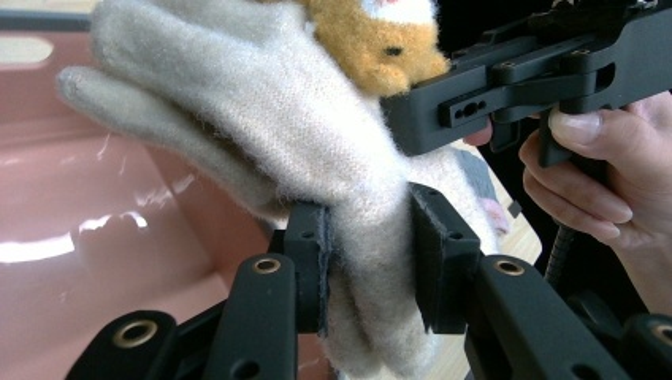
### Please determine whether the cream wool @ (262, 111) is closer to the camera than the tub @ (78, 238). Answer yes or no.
Yes.

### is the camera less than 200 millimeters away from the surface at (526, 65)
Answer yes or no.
Yes.

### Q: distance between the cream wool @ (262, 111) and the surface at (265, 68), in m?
0.022 meters.

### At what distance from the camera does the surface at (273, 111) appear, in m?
0.083 meters.

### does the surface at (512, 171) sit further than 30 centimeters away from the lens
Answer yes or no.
Yes.

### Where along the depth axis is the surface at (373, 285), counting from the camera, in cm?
8.9 centimeters.

